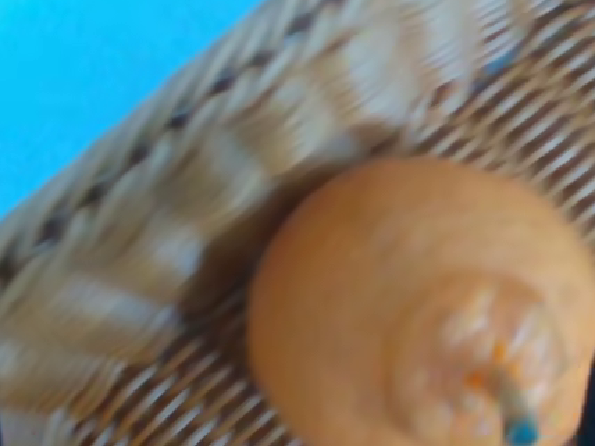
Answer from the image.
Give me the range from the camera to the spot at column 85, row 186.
0.16 m
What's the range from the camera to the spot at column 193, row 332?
0.24 m
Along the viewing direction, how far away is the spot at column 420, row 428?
0.17 m
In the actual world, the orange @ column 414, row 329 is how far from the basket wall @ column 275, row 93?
0.06 m
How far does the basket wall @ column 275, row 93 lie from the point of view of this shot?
0.17 m
